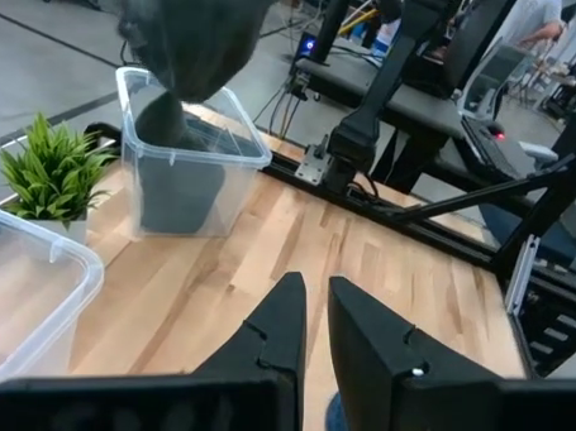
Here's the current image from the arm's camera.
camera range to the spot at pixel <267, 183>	79 centimeters
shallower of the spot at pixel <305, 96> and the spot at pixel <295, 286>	the spot at pixel <295, 286>
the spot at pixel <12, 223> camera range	32 centimeters
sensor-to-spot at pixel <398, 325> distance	7 centimeters
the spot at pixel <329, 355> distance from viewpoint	47 centimeters
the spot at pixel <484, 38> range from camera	98 centimeters
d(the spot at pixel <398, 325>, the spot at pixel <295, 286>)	3 centimeters
